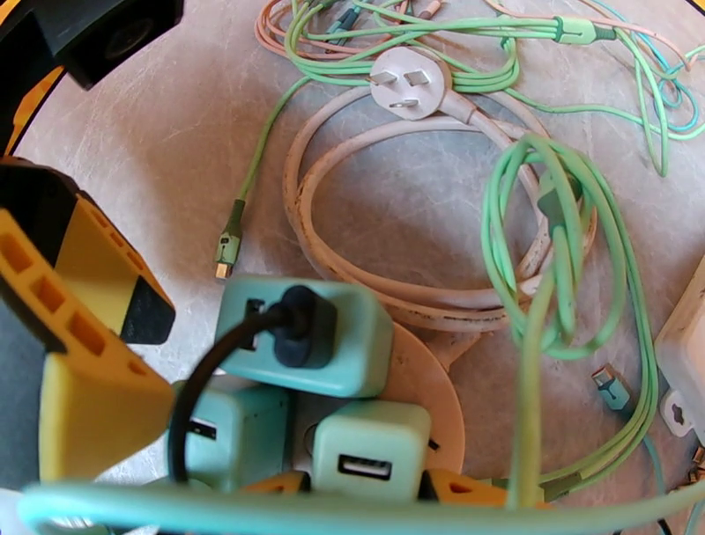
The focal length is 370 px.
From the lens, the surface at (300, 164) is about 7.0 in away.
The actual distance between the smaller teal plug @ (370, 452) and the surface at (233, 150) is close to 6.8 in.
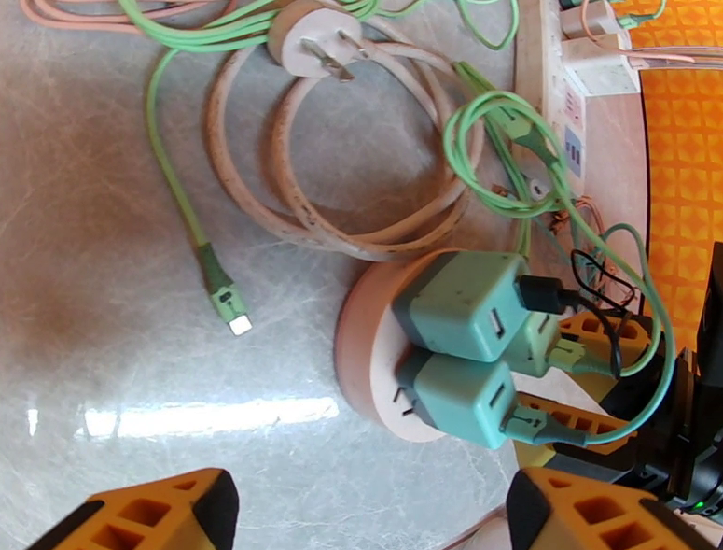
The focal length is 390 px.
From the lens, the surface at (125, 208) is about 4.8 in away.
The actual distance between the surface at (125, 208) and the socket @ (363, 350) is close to 4.5 in.
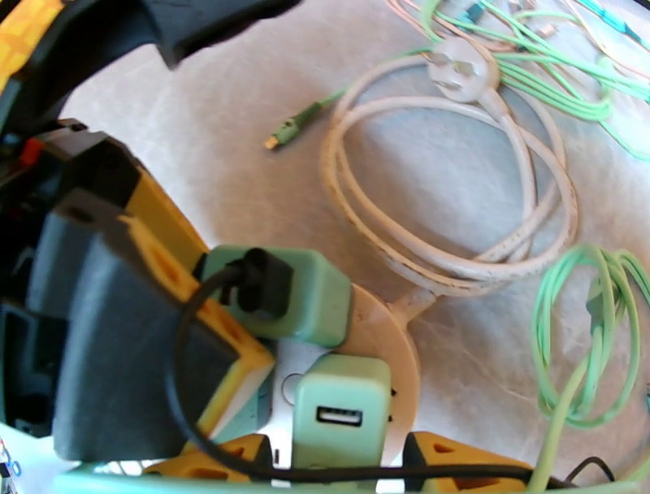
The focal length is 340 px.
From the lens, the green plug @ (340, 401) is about 3.3 in away.
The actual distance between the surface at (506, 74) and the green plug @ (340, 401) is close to 7.5 in.
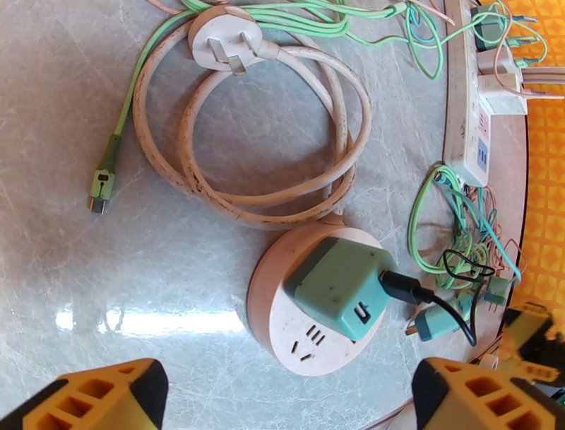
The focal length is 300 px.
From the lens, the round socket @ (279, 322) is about 6.1 in away.
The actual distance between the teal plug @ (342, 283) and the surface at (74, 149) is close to 5.7 in.
